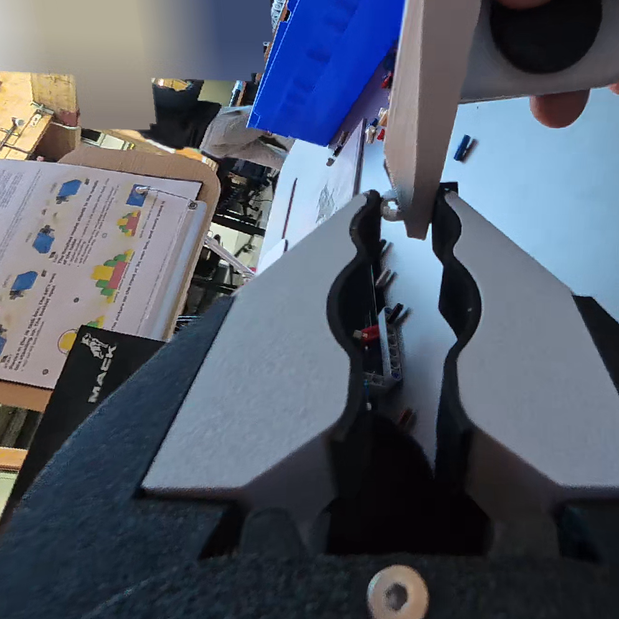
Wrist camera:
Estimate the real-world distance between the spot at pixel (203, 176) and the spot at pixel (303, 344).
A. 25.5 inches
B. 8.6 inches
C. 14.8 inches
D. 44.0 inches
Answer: A. 25.5 inches
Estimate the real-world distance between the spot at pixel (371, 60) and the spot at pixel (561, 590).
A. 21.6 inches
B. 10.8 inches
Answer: A. 21.6 inches
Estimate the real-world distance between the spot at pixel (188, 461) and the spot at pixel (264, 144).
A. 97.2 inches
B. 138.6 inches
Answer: A. 97.2 inches
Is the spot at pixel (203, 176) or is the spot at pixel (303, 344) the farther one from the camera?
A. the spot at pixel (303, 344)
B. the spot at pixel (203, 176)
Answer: B. the spot at pixel (203, 176)
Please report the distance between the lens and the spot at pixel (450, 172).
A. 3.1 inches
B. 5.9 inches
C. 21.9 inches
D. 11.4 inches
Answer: D. 11.4 inches
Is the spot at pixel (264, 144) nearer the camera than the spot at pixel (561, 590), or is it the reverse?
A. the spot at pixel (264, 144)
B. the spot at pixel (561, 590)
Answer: B. the spot at pixel (561, 590)
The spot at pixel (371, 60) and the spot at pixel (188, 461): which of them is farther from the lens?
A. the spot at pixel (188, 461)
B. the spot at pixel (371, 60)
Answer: B. the spot at pixel (371, 60)
